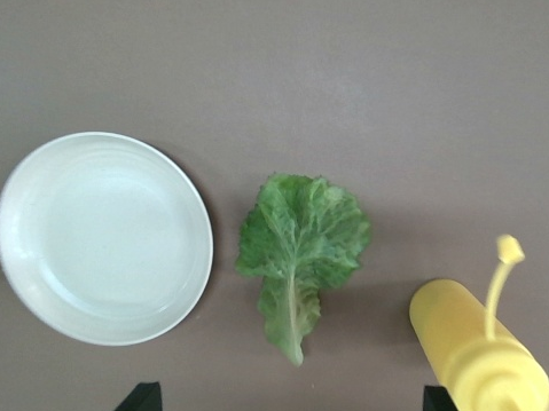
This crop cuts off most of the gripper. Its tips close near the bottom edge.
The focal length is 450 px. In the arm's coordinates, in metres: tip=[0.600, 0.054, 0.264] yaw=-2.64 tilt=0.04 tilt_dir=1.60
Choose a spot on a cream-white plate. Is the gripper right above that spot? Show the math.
Cream-white plate: at (102, 227)
Spot straight below the gripper: (316, 261)
Offset right in the image ≈ -0.203 m
Offset up in the image ≈ 0.031 m
Image right, in the arm's axes = (cos(yaw), sin(yaw)) = (cos(-2.64), sin(-2.64)) = (-0.877, -0.481)
Image up, in the arm's axes = (-sin(yaw), cos(yaw)) = (0.481, -0.877)
Move = offset right * image right + offset up * image up = -0.203 * (-0.877, -0.481) + 0.031 * (0.481, -0.877) = (0.193, 0.070) m
Goal = tip + move = (0.600, 0.054) + (0.193, 0.070) = (0.793, 0.124) m
Distance to move = sqrt(0.193^2 + 0.070^2) = 0.205 m
Lined up (within 0.02 m)? 0.205 >= 0.02, so no
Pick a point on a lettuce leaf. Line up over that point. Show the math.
Lettuce leaf: at (304, 236)
Spot straight below the gripper: (316, 261)
Offset right in the image ≈ -0.011 m
Offset up in the image ≈ 0.022 m
Image right, in the arm's axes = (cos(yaw), sin(yaw)) = (cos(-2.64), sin(-2.64)) = (-0.877, -0.481)
Image up, in the arm's axes = (-sin(yaw), cos(yaw)) = (0.481, -0.877)
Move = offset right * image right + offset up * image up = -0.011 * (-0.877, -0.481) + 0.022 * (0.481, -0.877) = (0.020, -0.014) m
Goal = tip + move = (0.600, 0.054) + (0.020, -0.014) = (0.620, 0.040) m
Distance to move = sqrt(0.020^2 + (-0.014)^2) = 0.024 m
Lined up before moving (within 0.02 m)? 0.024 >= 0.02, so no
